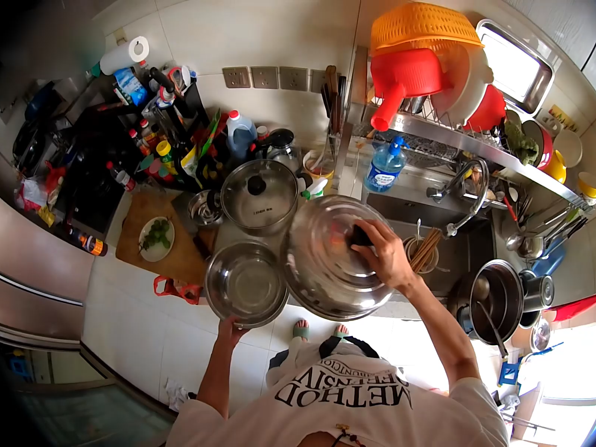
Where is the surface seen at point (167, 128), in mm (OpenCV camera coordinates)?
(-447, -311, 629)

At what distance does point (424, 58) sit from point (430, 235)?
677 millimetres

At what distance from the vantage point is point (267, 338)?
1.354m

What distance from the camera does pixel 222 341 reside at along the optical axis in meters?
0.540

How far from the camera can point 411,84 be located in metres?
0.313

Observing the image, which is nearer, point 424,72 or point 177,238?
point 424,72

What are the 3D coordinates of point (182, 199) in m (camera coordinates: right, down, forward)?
(-0.477, -0.097, 0.856)

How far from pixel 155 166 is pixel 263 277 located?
682 mm

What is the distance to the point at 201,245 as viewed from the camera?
0.754 metres

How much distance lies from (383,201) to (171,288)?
3.348ft

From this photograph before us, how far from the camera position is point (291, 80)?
1.986 feet

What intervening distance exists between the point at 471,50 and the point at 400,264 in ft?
1.390

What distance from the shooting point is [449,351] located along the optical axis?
0.301 m

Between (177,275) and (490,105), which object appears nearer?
(490,105)

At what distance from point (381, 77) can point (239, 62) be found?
467 mm

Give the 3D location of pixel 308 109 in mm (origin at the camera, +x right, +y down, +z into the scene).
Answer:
(30, -386, 711)

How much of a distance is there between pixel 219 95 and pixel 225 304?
0.710 m

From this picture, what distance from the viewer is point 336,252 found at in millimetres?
447

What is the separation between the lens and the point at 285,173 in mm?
825

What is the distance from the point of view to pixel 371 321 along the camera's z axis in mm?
1382
